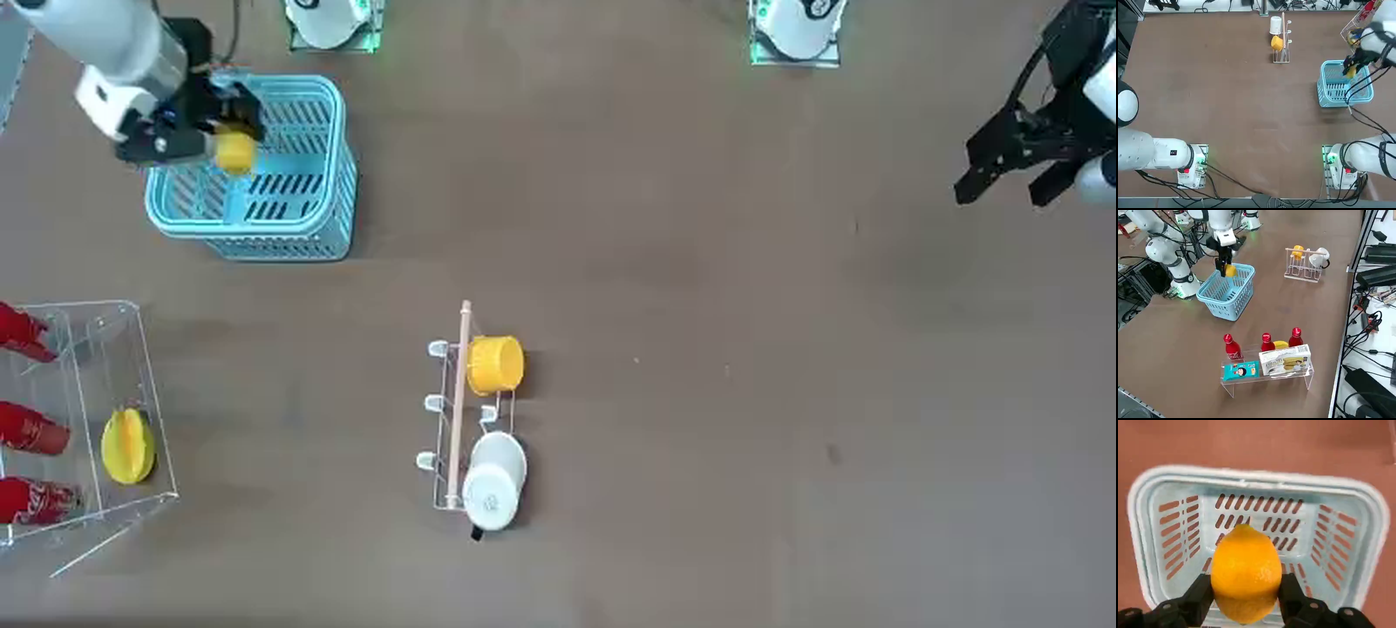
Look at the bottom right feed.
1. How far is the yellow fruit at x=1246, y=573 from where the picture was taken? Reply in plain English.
The estimated depth of the yellow fruit at x=1246, y=573 from the camera is 11.0 cm.
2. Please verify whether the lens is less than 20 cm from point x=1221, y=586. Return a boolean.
True
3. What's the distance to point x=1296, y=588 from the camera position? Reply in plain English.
The estimated depth of point x=1296, y=588 from the camera is 11.4 cm.
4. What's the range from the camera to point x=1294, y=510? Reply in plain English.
In this image, the depth of point x=1294, y=510 is roughly 38.3 cm.
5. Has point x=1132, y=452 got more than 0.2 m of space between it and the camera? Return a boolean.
True
